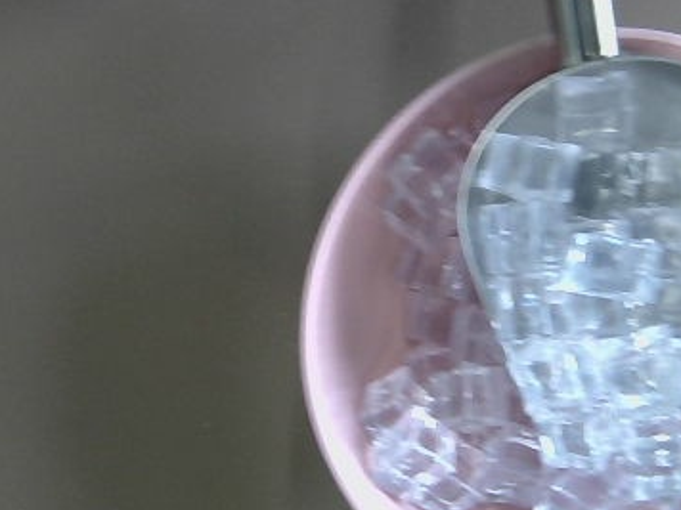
The spot at (584,333) from the spot at (39,453), distance? Give it in cm.
Answer: 23.6 cm.
The spot at (597,314) and the spot at (511,505): distance? Give it in cm.
Answer: 8.9 cm.
Distance of the spot at (597,314) from the lens? Give it in cm.
Answer: 29.7 cm.
Is the separation between the spot at (39,453) and the camera under 20 cm?
Answer: No.
If I'm looking through this camera, how far away is the spot at (511,505)? Give it in cm.
Answer: 33.9 cm.
Of the two, the spot at (584,333) and the spot at (115,79), which is closest to the camera?
Answer: The spot at (584,333).
What is the depth value of the spot at (144,106)? Give it in cm.
Answer: 38.3 cm.
Distance of the spot at (111,308) from the lens? Give it in cm.
Answer: 38.2 cm.
